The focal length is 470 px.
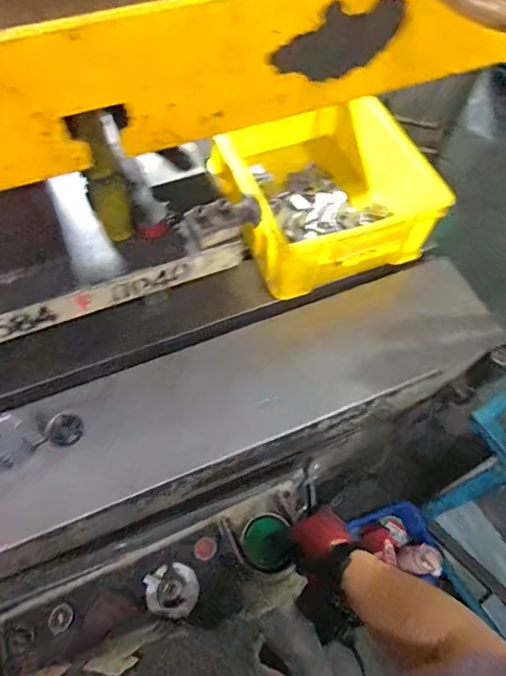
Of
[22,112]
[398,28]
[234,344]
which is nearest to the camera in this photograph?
[22,112]

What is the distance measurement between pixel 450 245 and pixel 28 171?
6.660 feet

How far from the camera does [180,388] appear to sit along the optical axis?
66.0 centimetres

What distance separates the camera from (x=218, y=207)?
21.97 inches

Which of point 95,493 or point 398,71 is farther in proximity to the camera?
point 95,493

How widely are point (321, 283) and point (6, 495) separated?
1.660 ft

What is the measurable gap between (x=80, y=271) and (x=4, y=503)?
0.298m

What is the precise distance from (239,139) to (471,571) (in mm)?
1230

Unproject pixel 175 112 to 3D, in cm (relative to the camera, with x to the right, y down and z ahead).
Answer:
(-5.0, -14.4, 29.8)

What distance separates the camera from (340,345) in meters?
0.656

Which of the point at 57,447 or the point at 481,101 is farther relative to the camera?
the point at 481,101

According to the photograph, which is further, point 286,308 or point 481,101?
point 481,101

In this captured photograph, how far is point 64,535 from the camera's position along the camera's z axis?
1.889 feet

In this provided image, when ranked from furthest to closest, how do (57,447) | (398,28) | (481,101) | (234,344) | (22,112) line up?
1. (481,101)
2. (234,344)
3. (57,447)
4. (398,28)
5. (22,112)

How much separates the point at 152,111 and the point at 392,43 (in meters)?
0.172

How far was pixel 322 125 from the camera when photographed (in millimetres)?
852

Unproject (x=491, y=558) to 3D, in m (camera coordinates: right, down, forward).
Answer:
(0.629, 0.581, 1.230)

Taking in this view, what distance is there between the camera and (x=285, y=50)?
29.0cm

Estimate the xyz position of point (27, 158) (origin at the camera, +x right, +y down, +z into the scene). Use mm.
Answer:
(-137, -109, 283)

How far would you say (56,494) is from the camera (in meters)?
0.597

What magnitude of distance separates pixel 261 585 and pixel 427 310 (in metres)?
0.441

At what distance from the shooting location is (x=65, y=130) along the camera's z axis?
281mm

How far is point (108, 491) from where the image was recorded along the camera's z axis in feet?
2.012
